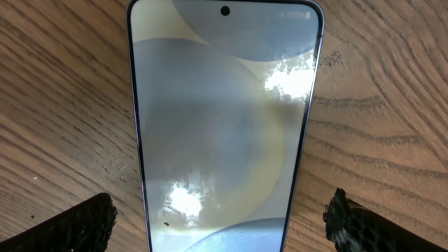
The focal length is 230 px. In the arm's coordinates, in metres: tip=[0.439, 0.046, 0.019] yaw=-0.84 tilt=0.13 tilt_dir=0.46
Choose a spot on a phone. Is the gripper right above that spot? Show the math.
Phone: pixel (225, 53)
Spot straight below the gripper: (221, 184)
Error right in the image ≈ 0.001 m
Error up in the image ≈ 0.061 m
Image right, in the arm's axes = (cos(yaw), sin(yaw)) = (cos(-0.84), sin(-0.84)) = (0.667, -0.745)
Image up, in the arm's axes = (-sin(yaw), cos(yaw)) = (0.745, 0.667)
Move = error right × image right + error up × image up = 0.001 × (0.667, -0.745) + 0.061 × (0.745, 0.667) = (0.046, 0.040) m
Target = tip + move = (0.439, 0.046) + (0.046, 0.040) = (0.485, 0.086) m
Length of the move = √(0.046² + 0.040²) = 0.061 m
Lined up (within 0.02 m)? 0.061 ≥ 0.02, so no
